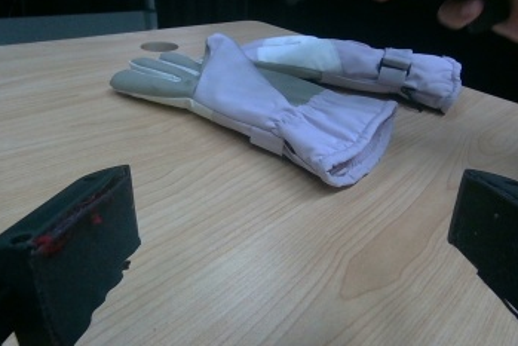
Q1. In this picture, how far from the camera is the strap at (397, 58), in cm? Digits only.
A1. 32.9

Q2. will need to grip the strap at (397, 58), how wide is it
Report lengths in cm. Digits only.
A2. 3.0

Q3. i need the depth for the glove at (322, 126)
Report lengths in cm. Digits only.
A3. 22.4

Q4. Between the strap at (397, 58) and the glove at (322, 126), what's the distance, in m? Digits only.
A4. 0.166

